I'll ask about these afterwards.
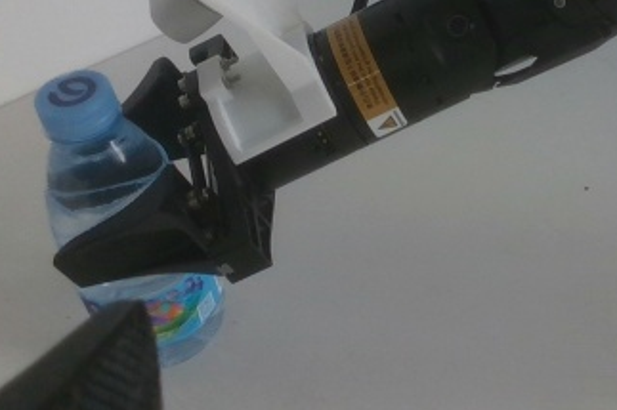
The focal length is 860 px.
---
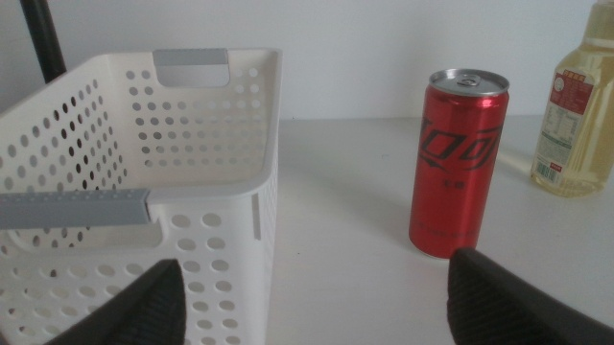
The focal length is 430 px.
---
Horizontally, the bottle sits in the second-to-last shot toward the left.
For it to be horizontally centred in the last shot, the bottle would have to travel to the left.
